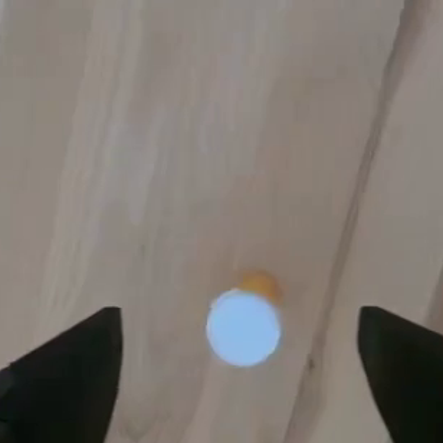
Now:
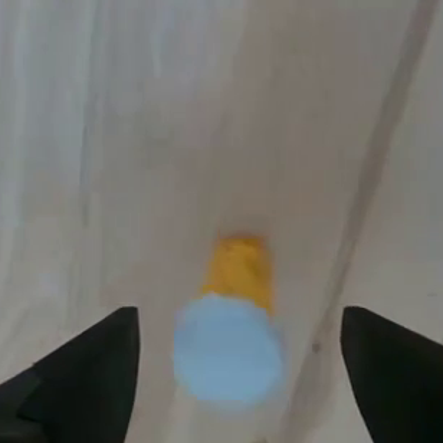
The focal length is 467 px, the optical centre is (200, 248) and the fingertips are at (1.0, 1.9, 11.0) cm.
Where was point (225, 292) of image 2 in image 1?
[243, 288]
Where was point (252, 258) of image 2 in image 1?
[264, 281]
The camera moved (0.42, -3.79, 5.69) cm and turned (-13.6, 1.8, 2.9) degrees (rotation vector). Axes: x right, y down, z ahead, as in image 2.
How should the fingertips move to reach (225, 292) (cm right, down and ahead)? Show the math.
Match in image 1: (243, 288)
Lens distortion: small
Corrected for the turn = (243, 288) rotated by (13.6, -1.8, -2.9) degrees = (228, 175)
Shift in y = 175 - 292 = -117 px
Pixels from centre = 175 - 248 = -73 px
Depth = (focal length · move down - pixels from centre · move ahead) / shift = (467 · (-3.79) - (-73) · 5.69) / (-117) = (-1769.93 - (-415.37)) / (-117) = -1354.56 / (-117) = 11.6 cm
Right of the camera = (x - centre x) · depth / focal length = (225 - 200) · 11.6 / 467 = 0.6 cm
Down from the camera = (y - centre y) · depth / focal length = (292 - 248) · 11.6 / 467 = 1.1 cm
From the fingertips = (right, down, depth) - fingertips = (0.6, 1.1, 11.6) - (1.0, 1.9, 11.0) = (-0.4, -0.8, 0.6) cm
Between the fingers? maybe
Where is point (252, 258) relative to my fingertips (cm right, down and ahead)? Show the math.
Match in image 1: (264, 281)
Lens distortion: small
Corrected for the turn = (264, 281) rotated by (13.6, -1.8, -2.9) degrees = (249, 167)
Shift in y = 167 - 258 = -91 px
Pixels from centre = 167 - 248 = -81 px
Depth = (focal length · move down - pixels from centre · move ahead) / shift = (467 · (-3.79) - (-81) · 5.69) / (-91) = (-1769.93 - (-460.89)) / (-91) = -1309.04 / (-91) = 14.4 cm
Right of the camera = (x - centre x) · depth / focal length = (252 - 200) · 14.4 / 467 = 1.6 cm
Down from the camera = (y - centre y) · depth / focal length = (258 - 248) · 14.4 / 467 = 0.3 cm
From the fingertips = (right, down, depth) - fingertips = (1.6, 0.3, 14.4) - (1.0, 1.9, 11.0) = (0.6, -1.6, 3.4) cm
Between the fingers? no
